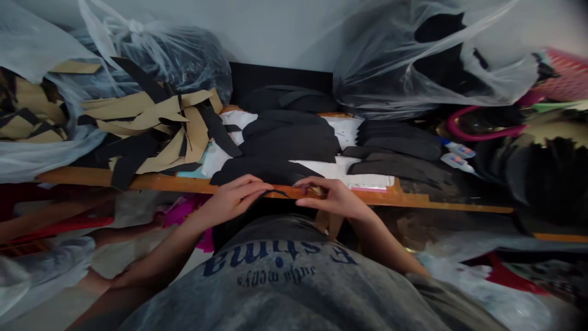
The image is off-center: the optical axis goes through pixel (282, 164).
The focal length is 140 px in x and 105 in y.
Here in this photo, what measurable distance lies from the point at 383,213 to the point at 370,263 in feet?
3.306

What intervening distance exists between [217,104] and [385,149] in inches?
19.56

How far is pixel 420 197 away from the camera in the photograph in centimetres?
38.7

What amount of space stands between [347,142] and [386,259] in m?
0.353

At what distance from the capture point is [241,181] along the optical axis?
0.241 m

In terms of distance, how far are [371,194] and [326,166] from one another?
14.9 centimetres

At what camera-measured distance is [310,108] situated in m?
0.450

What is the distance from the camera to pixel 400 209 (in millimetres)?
973

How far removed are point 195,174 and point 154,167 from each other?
97 millimetres

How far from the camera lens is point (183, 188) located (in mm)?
361

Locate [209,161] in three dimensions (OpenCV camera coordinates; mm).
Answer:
(-192, -10, 378)

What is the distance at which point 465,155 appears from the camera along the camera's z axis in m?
0.432

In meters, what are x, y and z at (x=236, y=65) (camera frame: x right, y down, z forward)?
(-0.182, -0.518, 0.568)

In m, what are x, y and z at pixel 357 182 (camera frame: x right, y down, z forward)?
(0.197, 0.062, 0.383)

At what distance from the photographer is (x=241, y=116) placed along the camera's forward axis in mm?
435

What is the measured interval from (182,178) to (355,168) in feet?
1.467

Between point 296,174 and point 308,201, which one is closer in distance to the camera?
point 308,201

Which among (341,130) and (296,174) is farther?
(341,130)

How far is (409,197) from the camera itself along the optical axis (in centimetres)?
38.6

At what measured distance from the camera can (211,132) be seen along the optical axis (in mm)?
400

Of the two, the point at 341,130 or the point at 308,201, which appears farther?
the point at 341,130

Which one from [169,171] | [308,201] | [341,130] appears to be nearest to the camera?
[308,201]

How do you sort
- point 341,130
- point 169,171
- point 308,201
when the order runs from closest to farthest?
point 308,201 → point 169,171 → point 341,130
